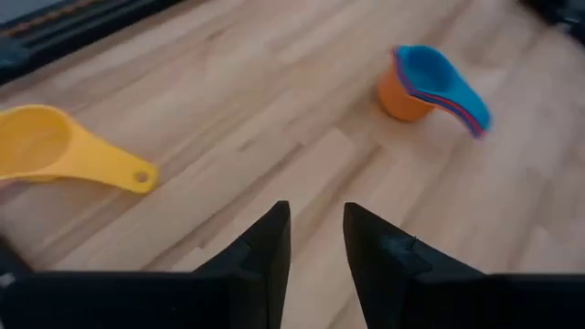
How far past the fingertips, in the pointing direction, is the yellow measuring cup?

roughly 16.2 cm

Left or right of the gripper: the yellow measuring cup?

left

